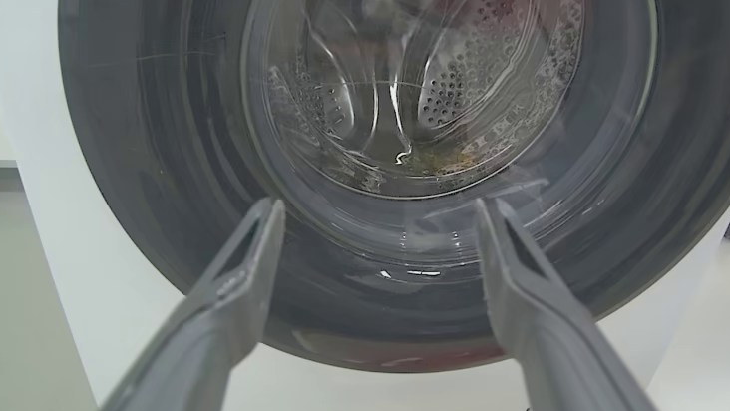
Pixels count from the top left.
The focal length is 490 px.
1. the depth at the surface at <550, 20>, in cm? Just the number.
35.2
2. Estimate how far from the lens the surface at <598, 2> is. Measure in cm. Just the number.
33.7
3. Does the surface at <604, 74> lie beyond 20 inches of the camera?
No
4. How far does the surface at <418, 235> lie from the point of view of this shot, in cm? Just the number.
42.0
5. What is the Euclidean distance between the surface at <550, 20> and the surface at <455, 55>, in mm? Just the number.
74
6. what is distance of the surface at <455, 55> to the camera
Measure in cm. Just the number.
36.4
